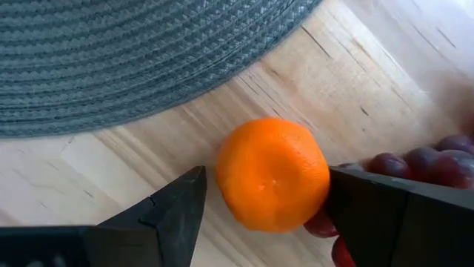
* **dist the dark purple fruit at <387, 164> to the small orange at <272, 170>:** 5.7 centimeters
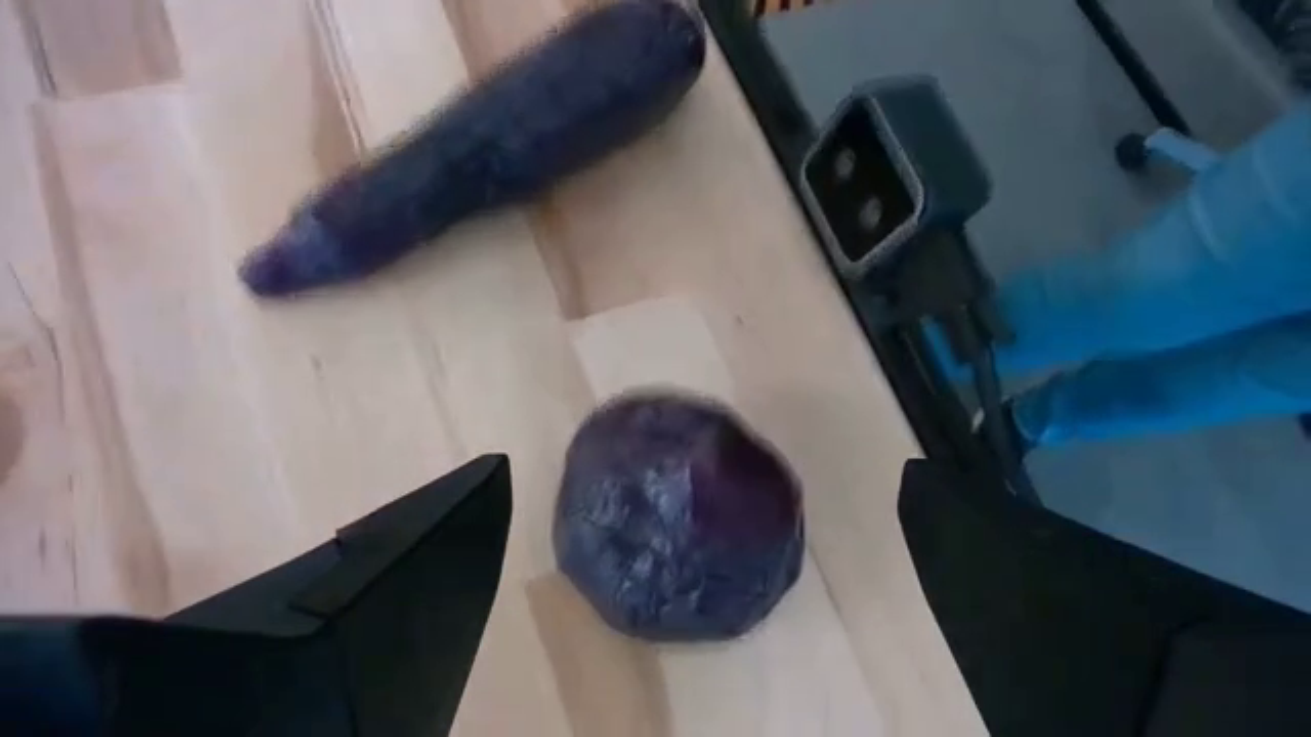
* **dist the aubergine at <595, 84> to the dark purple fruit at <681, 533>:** 13.7 centimeters
